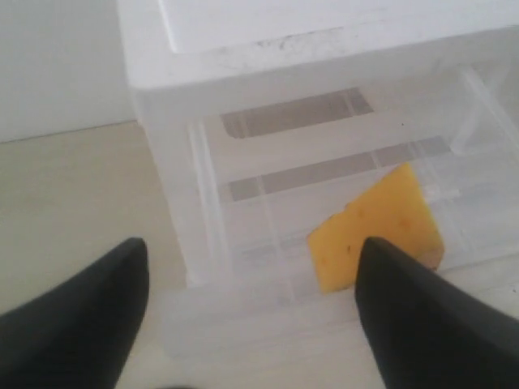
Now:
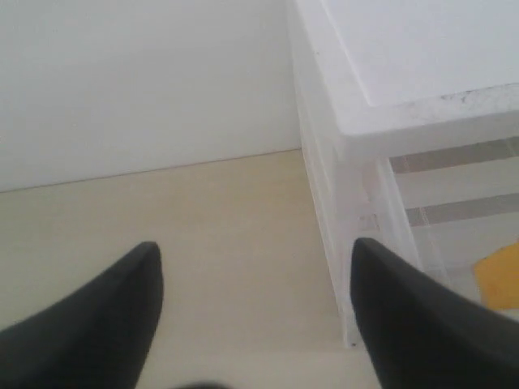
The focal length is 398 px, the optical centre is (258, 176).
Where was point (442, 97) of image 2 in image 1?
[258, 43]
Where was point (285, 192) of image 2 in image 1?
[143, 165]
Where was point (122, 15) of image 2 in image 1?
out of view
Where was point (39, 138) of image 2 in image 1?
out of view
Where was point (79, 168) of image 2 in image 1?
out of view
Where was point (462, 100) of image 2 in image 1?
[280, 46]
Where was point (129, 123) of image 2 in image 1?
out of view
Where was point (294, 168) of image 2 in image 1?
hidden
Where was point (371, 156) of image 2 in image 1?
[175, 117]
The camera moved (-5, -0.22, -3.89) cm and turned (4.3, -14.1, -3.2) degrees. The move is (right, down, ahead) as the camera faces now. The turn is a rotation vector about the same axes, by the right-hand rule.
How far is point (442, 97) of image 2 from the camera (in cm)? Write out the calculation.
Same point in image 1: (258, 43)
Lens distortion: small
Without the rotation = (258, 43) rotated by (-4.3, 14.1, 3.2) degrees = (364, 75)
Disparity in x = 364 − 442 = -78 px
Pixels from centre = 364 − 258 = 106 px
Depth = (focal length × move right − pixels from centre × move ahead) / disparity = (398 × (-5) − 106 × (-3.89)) / (-78) = (-1990 − (-412.34)) / (-78) = -1577.66 / (-78) = 20.2 cm
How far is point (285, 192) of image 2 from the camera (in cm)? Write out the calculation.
Same point in image 1: (143, 165)
Lens distortion: small
Without the rotation = (143, 165) rotated by (-4.3, 14.1, 3.2) degrees = (244, 191)
Disparity in x = 244 − 285 = -41 px
Pixels from centre = 244 − 258 = -14 px
Depth = (focal length × move right − pixels from centre × move ahead) / disparity = (398 × (-5) − (-14) × (-3.89)) / (-41) = (-1990 − 54.46) / (-41) = -2044.46 / (-41) = 49.9 cm
